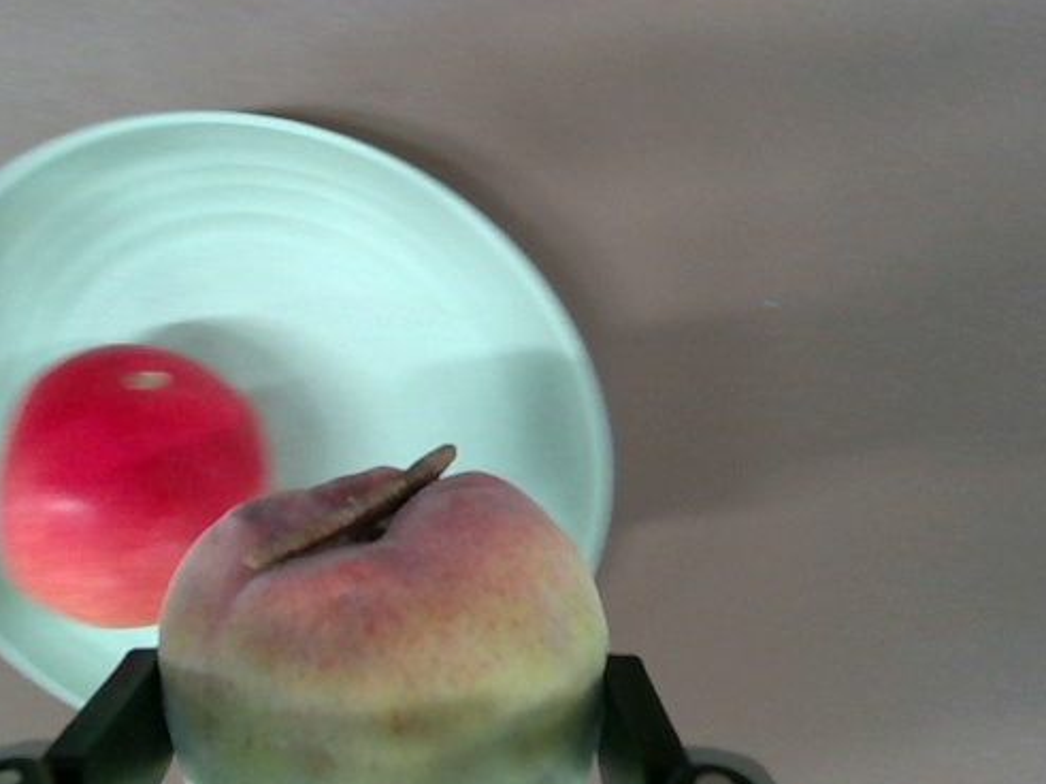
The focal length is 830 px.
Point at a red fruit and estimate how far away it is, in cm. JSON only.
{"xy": [135, 448], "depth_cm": 21.2}
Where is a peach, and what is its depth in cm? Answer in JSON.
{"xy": [382, 635], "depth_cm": 12.3}
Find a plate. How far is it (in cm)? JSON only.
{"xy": [267, 248], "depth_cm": 25.4}
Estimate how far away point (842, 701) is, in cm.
31.4
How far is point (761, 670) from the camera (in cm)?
31.0
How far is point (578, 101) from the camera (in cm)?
24.0
